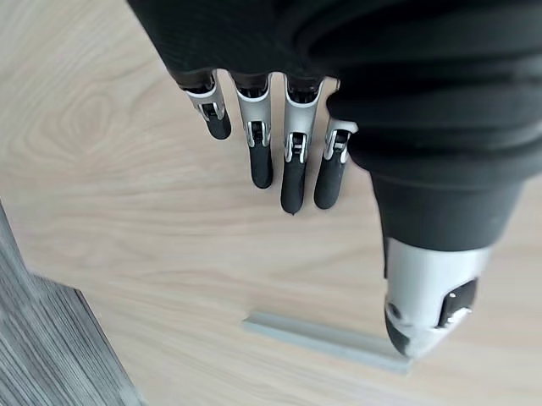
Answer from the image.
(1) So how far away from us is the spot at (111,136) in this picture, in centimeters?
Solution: approx. 29.2 cm
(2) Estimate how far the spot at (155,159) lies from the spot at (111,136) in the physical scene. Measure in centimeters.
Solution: approx. 6.5 cm
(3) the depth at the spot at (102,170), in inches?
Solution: approx. 12.8 in
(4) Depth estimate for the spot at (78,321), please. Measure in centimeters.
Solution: approx. 61.4 cm
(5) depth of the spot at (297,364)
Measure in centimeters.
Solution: approx. 29.2 cm
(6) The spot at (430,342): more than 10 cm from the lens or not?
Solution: no
